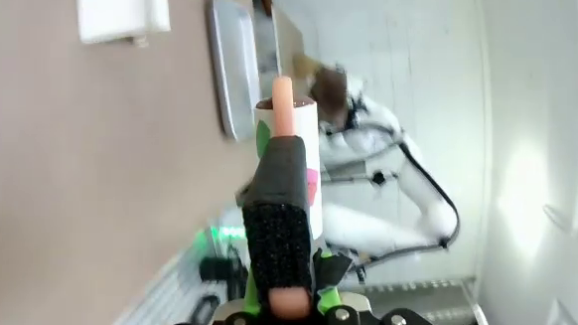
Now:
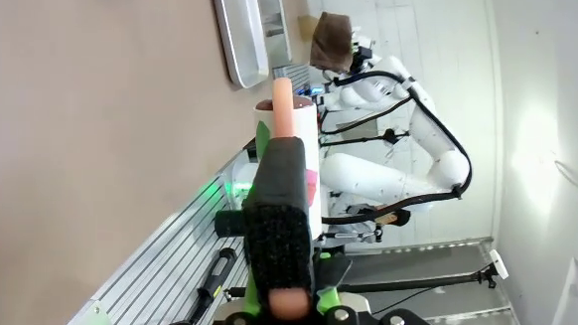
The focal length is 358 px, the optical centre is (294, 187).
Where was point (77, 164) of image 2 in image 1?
[73, 234]
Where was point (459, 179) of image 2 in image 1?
[446, 231]
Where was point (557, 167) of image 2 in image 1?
[544, 210]
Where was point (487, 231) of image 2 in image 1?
[470, 270]
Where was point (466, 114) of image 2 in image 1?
[454, 155]
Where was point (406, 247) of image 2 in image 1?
[389, 286]
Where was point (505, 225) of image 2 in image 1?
[489, 264]
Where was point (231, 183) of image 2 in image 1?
[218, 228]
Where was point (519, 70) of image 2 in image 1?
[509, 113]
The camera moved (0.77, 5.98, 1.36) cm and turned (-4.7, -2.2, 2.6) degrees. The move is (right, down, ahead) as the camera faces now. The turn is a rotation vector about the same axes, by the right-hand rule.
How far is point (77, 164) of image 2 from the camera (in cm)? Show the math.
In image 1: (73, 234)
Lens distortion: too large to triangulate
Depth by eye ~ 34.6 cm
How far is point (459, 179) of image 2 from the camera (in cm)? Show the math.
In image 1: (446, 231)
Lens distortion: too large to triangulate
Depth by eye ~ 101.6 cm
